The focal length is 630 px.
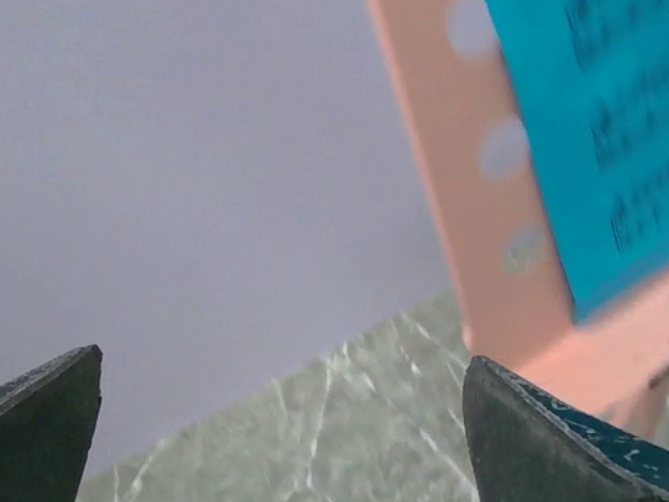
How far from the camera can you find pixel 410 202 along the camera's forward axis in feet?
2.524

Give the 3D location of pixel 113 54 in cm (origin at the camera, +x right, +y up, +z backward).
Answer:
(-18.4, 16.3, -52.7)

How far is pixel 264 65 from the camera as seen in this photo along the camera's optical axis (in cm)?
59.2

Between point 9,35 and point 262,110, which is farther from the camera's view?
point 262,110

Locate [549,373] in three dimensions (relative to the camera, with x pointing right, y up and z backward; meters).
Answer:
(0.084, -0.049, -0.250)

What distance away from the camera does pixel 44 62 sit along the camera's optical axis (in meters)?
0.506

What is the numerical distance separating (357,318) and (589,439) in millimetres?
751

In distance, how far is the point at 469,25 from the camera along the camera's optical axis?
0.571 ft

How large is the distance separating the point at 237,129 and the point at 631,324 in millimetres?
442

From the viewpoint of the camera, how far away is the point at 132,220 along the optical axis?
0.615m

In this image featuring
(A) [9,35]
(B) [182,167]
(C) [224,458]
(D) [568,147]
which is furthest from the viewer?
(C) [224,458]

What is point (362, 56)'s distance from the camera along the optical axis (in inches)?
24.95

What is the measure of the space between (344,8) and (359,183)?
19.2 centimetres

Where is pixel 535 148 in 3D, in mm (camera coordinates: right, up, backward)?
(63, 32, -204)

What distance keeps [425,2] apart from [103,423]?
705 mm

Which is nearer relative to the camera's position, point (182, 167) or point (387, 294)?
point (182, 167)

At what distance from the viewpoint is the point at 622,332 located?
0.830 ft

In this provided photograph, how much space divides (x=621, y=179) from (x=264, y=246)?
1.678 ft

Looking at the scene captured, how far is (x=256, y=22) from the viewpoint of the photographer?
0.568m

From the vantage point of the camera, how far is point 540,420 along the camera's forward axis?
0.100 m

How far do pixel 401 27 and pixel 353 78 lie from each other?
1.607 ft

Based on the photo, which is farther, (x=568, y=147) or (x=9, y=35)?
(x=9, y=35)

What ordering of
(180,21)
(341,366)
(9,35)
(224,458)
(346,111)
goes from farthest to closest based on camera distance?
1. (341,366)
2. (224,458)
3. (346,111)
4. (180,21)
5. (9,35)
